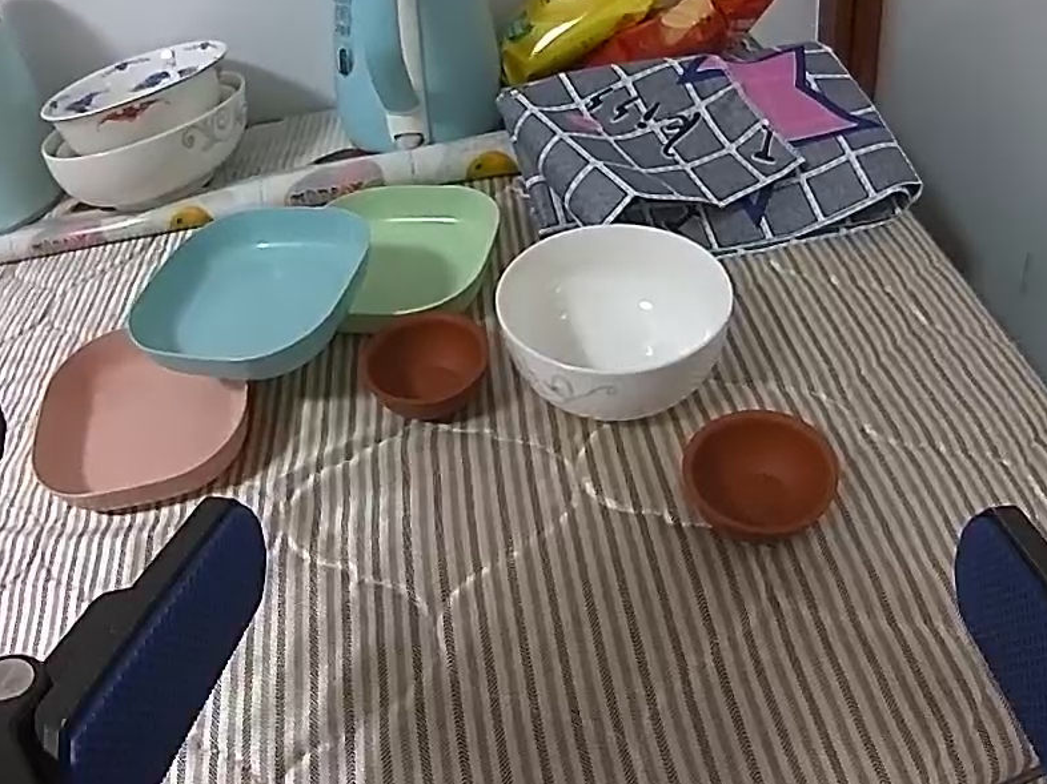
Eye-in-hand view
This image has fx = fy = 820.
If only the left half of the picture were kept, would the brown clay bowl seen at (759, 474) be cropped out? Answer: yes
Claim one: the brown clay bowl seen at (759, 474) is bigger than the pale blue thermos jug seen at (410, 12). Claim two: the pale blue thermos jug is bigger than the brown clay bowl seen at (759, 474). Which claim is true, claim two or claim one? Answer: claim two
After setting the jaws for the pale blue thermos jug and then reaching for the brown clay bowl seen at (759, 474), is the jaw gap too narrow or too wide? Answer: too wide
